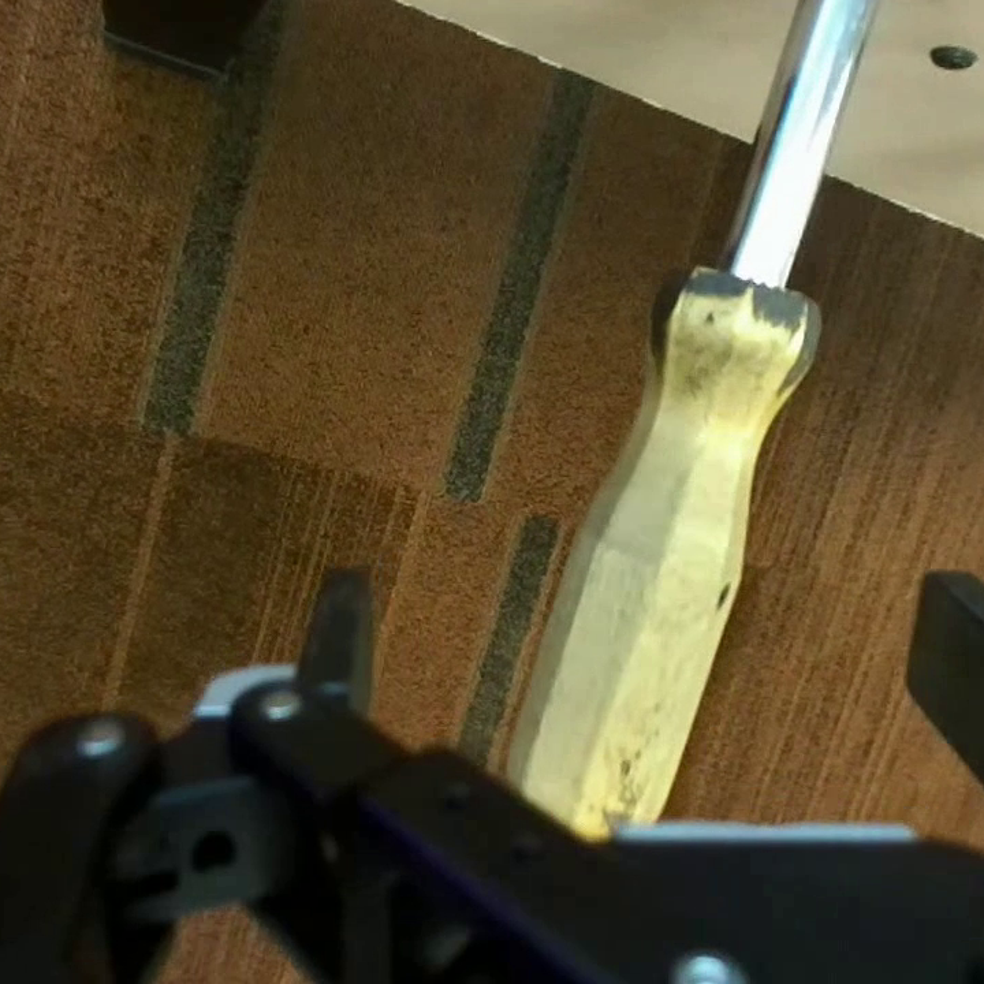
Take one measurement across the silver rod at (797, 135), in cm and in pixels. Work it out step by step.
Actual size ≈ 1.5 cm
Endpoints: (762, 124), (830, 145)
Size in the image = √((830 - 762)² + (145 - 124)²) = 71 px
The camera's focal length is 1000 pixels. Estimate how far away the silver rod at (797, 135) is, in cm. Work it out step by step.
Depth = focal length · actual size / size in the image = 1000 · 1.5 / 71 = 21.1 cm
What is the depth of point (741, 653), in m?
1.296
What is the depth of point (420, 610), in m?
1.138
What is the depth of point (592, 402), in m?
1.140
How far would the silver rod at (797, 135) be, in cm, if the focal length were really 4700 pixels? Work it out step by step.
Depth = focal length · actual size / size in the image = 4700 · 1.5 / 71 = 99.3 cm
